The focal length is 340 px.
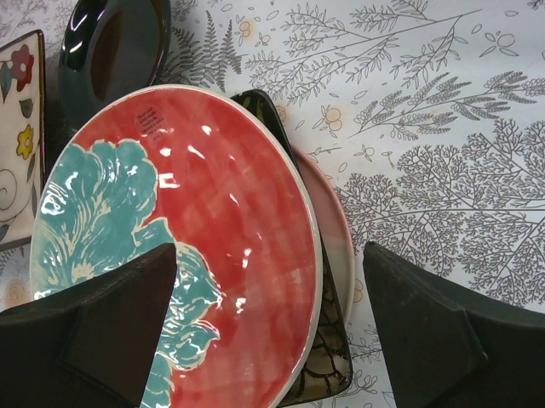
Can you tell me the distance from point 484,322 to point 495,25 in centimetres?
20.3

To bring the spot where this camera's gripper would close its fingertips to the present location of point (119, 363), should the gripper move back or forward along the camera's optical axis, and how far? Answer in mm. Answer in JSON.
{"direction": "back", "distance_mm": 55}

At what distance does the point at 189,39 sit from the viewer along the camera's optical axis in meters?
0.287

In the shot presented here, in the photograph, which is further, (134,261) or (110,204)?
(110,204)

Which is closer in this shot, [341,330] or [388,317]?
[388,317]

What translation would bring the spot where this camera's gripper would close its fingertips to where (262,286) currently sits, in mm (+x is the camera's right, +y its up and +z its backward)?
(-4, -24, -33)

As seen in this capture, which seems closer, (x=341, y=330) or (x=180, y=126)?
(x=341, y=330)

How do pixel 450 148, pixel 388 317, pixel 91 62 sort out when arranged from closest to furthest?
pixel 388 317 → pixel 450 148 → pixel 91 62

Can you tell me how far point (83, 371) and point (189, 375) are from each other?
138 mm

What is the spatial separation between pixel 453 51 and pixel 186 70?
0.668 feet

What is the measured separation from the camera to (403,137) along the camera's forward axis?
20.9cm

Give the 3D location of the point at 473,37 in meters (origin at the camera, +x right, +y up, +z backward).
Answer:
(0.120, 0.102, -0.198)

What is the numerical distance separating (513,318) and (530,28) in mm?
196

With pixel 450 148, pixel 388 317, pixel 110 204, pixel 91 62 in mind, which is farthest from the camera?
pixel 91 62

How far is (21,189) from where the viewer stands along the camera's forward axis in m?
0.318

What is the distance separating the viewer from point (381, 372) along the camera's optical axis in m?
0.203

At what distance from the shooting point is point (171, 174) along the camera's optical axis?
215 millimetres

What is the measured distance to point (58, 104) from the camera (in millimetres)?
351

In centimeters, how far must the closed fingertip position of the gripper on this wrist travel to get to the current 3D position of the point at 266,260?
3.4

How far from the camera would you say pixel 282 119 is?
245mm

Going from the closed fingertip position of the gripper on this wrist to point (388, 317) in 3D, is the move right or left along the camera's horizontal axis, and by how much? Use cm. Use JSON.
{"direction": "right", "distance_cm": 4.2}

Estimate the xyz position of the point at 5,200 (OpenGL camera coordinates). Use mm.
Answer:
(-263, 7, -325)

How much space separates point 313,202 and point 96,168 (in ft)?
0.507

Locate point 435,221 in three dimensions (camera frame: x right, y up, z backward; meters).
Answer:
(0.097, -0.008, -0.198)

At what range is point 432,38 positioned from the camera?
207 millimetres

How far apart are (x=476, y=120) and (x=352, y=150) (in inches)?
2.87

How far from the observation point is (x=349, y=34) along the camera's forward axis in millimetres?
229
